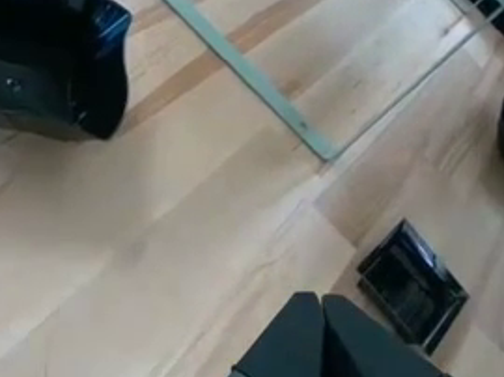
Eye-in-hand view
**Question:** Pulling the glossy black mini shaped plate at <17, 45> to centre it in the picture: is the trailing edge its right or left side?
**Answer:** left

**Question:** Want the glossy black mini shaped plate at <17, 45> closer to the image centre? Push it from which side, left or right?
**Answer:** left

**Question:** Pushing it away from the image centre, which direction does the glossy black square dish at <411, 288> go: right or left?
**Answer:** right

